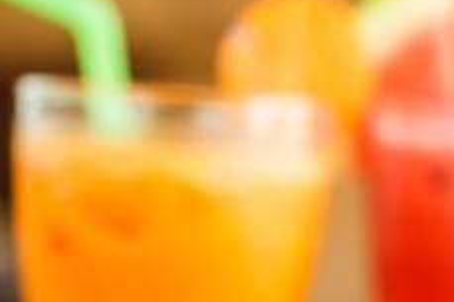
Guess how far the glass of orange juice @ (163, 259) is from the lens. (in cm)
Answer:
Approximately 76.2 cm.
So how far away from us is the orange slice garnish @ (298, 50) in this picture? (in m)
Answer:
It's roughly 0.787 m from the lens.
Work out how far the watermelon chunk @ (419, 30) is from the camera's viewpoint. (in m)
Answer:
Looks like 0.838 m.
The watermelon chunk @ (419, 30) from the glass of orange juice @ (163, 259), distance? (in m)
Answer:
Around 0.129 m.
